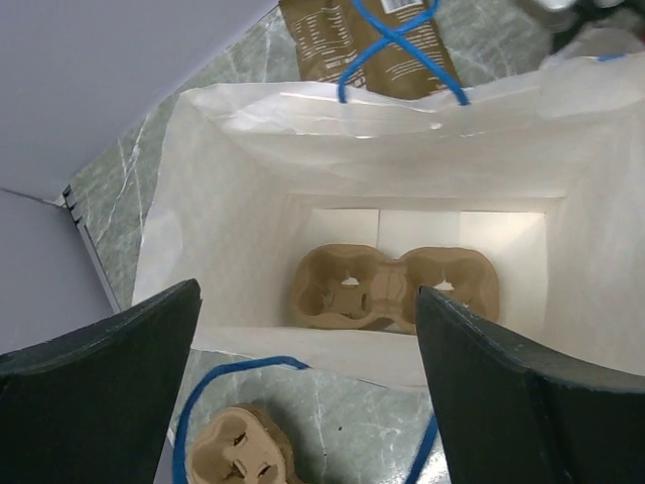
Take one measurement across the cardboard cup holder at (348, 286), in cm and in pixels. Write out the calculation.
True size ≈ 21.5 cm
Edge pixels: (293, 285), (498, 293)
Apparent size = sqrt((498 - 293)^2 + (293 - 285)^2) = 205 px
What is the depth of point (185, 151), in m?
0.271
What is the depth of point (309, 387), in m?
0.475
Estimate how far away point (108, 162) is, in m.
0.639
